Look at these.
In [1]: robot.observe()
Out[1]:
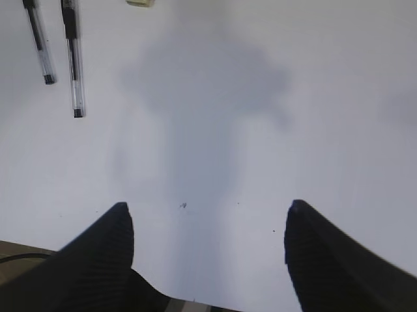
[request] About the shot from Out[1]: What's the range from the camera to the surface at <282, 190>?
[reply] Around 32.0 cm.
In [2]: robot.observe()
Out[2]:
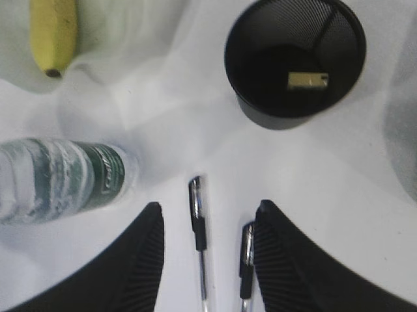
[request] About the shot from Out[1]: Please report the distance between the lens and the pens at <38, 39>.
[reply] Around 34.1 cm.
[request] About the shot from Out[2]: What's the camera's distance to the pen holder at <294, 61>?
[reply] Around 28.5 cm.
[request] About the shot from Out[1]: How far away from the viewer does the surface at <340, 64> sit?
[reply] Around 31.2 cm.
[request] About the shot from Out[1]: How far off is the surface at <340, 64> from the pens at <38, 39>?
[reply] Around 31.0 cm.
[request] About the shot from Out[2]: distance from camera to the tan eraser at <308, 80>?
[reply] Around 26.6 cm.
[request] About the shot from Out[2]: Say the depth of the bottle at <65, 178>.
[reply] Around 20.5 cm.
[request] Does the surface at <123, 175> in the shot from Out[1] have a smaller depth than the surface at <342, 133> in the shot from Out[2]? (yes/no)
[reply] No.
